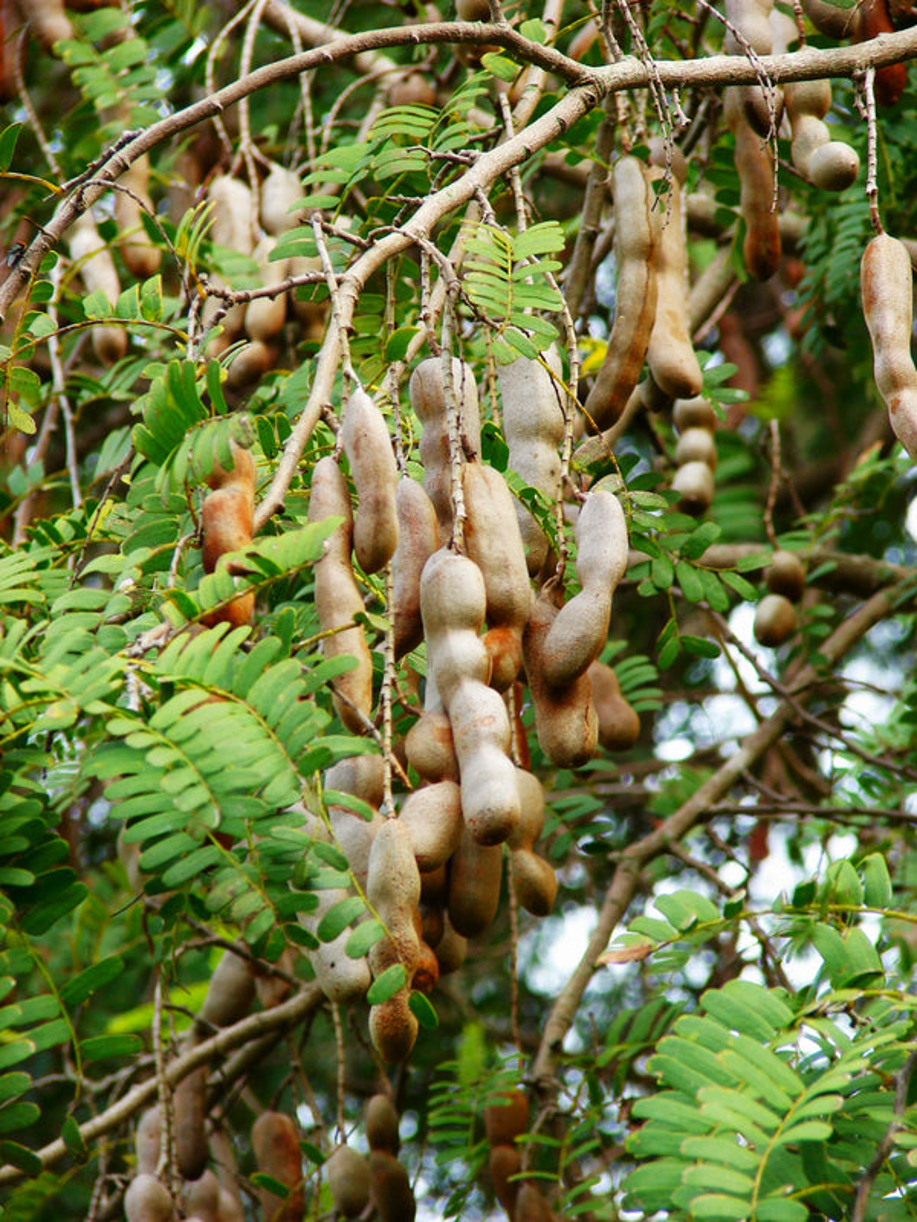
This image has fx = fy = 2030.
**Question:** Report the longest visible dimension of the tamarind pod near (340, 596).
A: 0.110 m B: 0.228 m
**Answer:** A

